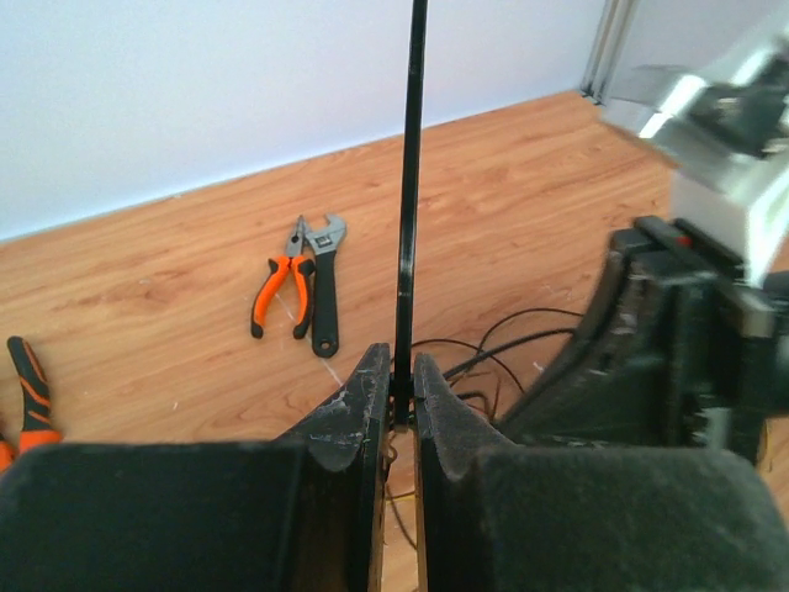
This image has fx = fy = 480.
**how much further forward from the gripper tips to the black-handled wrench near column 324, row 241
Answer in centimetres.**
30.3 cm

**how much further forward from the gripper tips to the pliers near column 294, row 262
Answer in centimetres.**
26.1 cm

**Which way is the pliers near column 294, row 262 from the fingertips, left or right, and how far in centimetres?**
11.5 cm left

**Compute the lateral displacement of the black-handled wrench near column 324, row 241 from the center of the fingertips. Answer in centimetres.**
9.0 cm left

